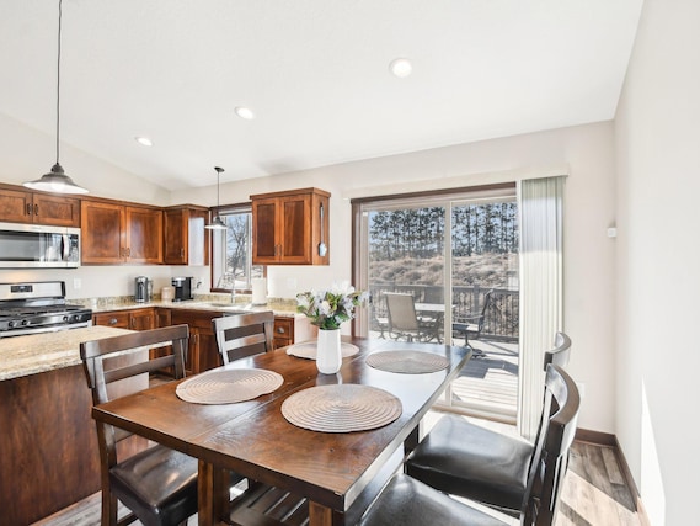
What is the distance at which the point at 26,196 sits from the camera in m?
3.62

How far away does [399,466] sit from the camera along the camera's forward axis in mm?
2085

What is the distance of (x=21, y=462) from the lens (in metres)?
1.83

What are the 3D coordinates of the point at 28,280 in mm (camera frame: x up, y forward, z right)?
(-184, 3898, -3429)

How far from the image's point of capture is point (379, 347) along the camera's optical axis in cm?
224

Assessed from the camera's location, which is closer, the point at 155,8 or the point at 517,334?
the point at 155,8

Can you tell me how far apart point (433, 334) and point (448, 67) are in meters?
2.25

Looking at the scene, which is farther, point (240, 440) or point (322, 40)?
point (322, 40)

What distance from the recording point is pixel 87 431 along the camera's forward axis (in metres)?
2.09

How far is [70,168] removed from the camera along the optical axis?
429 cm

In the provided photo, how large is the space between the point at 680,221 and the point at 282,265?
3328mm

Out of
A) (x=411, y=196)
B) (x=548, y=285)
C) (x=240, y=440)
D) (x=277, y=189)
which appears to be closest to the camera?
(x=240, y=440)

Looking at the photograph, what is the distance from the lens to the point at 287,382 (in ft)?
5.19

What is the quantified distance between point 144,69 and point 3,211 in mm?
2072

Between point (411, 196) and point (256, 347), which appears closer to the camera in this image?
point (256, 347)

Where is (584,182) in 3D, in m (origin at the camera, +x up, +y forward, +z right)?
(0.60, 2.72, 1.78)

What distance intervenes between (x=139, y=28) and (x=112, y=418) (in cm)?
252

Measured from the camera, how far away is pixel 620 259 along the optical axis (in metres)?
2.47

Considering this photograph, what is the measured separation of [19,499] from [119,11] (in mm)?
2868

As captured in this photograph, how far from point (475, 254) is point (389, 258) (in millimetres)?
841

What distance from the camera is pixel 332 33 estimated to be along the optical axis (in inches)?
88.9

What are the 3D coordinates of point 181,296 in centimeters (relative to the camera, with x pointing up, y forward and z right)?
(-44, 486, -225)

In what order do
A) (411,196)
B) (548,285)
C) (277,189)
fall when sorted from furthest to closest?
(277,189) > (411,196) > (548,285)
